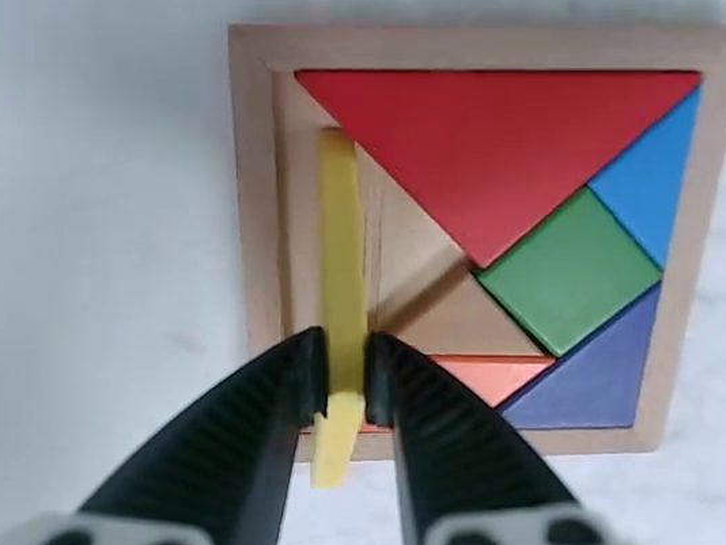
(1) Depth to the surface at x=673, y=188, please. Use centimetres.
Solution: 15.2
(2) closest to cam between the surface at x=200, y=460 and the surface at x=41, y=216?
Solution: surface at x=200, y=460
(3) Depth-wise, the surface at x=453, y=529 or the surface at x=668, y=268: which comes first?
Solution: surface at x=453, y=529
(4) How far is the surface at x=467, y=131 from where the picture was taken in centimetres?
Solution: 14.4
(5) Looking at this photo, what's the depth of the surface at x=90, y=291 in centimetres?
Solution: 15.9
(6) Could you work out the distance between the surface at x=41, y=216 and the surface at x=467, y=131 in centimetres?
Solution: 10.5
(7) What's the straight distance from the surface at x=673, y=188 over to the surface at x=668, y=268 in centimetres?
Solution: 2.2
